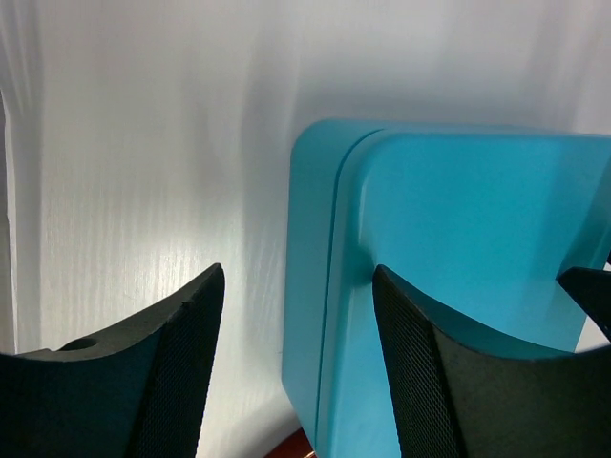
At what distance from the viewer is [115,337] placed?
0.265 feet

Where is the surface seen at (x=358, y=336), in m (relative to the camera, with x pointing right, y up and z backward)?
(0.023, -0.046, -0.164)

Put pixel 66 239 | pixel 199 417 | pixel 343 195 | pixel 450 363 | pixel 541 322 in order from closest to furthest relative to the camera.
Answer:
pixel 450 363
pixel 199 417
pixel 343 195
pixel 66 239
pixel 541 322

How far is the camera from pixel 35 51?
0.465 ft

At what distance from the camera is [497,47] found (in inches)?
8.66

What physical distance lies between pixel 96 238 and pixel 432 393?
156mm

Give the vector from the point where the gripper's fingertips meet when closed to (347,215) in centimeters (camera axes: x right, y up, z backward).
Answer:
(1.9, 2.4, 0.5)

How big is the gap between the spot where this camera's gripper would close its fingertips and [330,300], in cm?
2.3

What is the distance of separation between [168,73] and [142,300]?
109mm

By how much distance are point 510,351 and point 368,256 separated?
8.4 centimetres

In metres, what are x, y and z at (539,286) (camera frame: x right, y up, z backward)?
(0.127, -0.030, -0.203)

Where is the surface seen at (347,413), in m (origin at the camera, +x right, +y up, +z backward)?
(0.020, -0.087, -0.178)

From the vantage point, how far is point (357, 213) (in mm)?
143

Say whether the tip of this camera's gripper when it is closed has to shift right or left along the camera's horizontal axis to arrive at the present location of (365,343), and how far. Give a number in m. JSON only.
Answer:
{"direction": "right", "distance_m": 0.030}

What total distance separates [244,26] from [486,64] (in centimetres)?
14.5

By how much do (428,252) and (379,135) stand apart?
0.06m

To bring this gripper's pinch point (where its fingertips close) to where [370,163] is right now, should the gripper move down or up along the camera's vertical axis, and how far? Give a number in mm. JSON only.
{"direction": "up", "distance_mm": 43}

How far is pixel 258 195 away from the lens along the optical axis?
0.19 m

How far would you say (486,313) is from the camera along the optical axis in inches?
7.58

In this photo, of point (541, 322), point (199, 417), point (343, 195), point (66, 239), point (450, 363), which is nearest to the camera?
point (450, 363)

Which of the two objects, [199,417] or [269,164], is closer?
[199,417]

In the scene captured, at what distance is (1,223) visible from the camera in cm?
15.5

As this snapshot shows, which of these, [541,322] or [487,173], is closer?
[487,173]

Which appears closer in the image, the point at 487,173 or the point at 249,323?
the point at 487,173

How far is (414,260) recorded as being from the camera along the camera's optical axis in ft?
0.53

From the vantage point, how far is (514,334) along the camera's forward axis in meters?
0.21

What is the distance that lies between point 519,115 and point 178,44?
0.21 m
